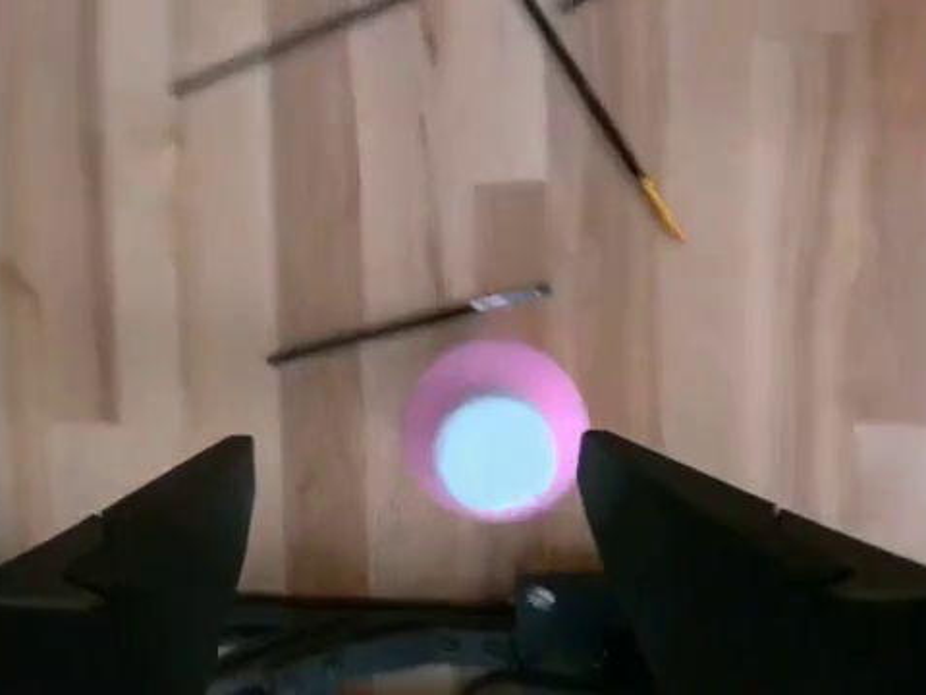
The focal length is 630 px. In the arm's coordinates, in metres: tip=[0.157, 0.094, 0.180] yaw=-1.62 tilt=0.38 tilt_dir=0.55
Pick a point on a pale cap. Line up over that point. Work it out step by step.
Pale cap: at (496, 448)
Spot straight below the gripper: (449, 423)
Gap right in the picture ≈ 0.010 m
Gap up in the picture ≈ -0.005 m
Picture right, in the arm's axes = (cos(yaw), sin(yaw)) = (cos(-1.62), sin(-1.62)) = (-0.049, -0.999)
Picture up, in the arm's axes = (-sin(yaw), cos(yaw)) = (0.999, -0.049)
Move = gap right · picture right + gap up · picture up = 0.010 · (-0.049, -0.999) + (-0.005) · (0.999, -0.049) = (-0.005, -0.010) m
New position = tip + move = (0.157, 0.094) + (-0.005, -0.010) = (0.152, 0.084) m
Length of the move = √((-0.005)² + (-0.010)²) = 0.011 m
Lined up before moving (within 0.02 m)? 0.011 < 0.02, so yes
